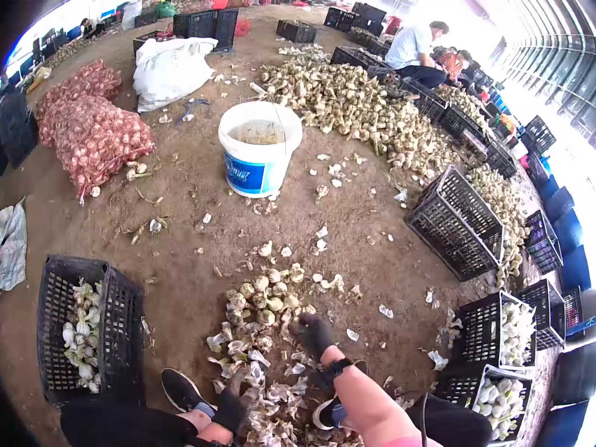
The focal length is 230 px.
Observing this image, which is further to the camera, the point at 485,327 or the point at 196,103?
the point at 196,103

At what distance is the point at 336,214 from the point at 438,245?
459mm

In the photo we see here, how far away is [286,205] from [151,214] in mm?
493

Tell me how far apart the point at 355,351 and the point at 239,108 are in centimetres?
86.7

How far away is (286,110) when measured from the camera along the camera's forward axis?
0.68 meters

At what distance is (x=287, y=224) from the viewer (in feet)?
2.60

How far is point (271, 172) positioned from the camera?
0.72 m

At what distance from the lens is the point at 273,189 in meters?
0.82

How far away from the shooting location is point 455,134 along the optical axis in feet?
5.07

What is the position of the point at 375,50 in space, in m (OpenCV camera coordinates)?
(0.902, -2.160, 2.131)

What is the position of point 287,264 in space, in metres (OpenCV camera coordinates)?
(-0.034, 0.129, 0.722)

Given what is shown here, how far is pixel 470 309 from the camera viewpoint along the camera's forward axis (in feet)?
2.30

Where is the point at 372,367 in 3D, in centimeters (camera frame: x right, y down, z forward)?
(23.2, 46.5, 60.3)

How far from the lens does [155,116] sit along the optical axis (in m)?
0.89

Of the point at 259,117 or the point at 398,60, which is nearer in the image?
the point at 259,117

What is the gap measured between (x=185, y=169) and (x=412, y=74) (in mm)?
1983

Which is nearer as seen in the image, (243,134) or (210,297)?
(210,297)

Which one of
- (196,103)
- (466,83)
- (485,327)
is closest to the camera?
(485,327)

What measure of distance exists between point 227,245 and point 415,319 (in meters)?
0.70

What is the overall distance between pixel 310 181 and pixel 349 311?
0.53 meters

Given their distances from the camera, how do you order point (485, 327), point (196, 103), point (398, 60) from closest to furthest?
1. point (485, 327)
2. point (196, 103)
3. point (398, 60)

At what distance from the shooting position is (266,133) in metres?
0.82

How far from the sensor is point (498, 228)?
755 millimetres
